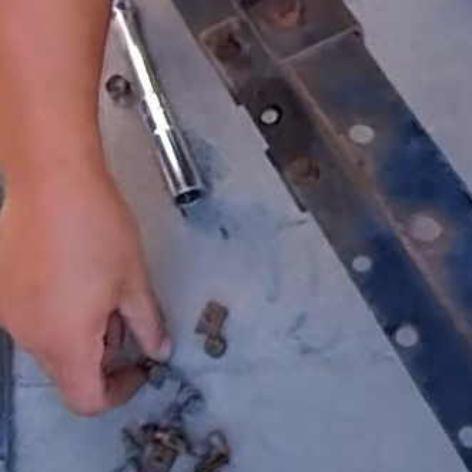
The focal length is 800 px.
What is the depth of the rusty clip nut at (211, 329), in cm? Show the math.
Edge pixels: (212, 300), (211, 358)
Actual span ≈ 3.4 cm
Span in pixels = sqrt((212 - 211)^2 + (358 - 300)^2) = 58 px
Depth = focal length * actual span / span in pixels = 800 * 3.4 / 58 = 46.9 cm
